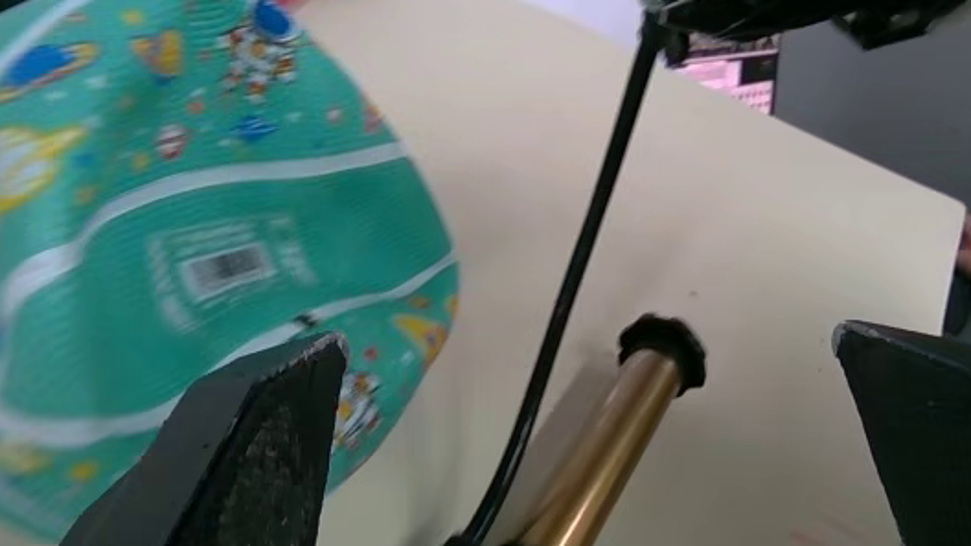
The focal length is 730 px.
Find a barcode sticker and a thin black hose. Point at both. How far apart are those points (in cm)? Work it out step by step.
Barcode sticker: pixel (212, 274), depth ≈ 19.3 cm
Thin black hose: pixel (648, 45), depth ≈ 20.7 cm
Difference in the image plane ≈ 13.6 cm
Depth difference = 20.7 − 19.3 = 1.4 cm
Distance = √(difference in the image plane² + depth difference²) = √(13.6² + 1.4²) = 13.7 cm
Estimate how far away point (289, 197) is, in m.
0.216
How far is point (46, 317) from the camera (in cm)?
15.1
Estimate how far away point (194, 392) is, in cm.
7.4
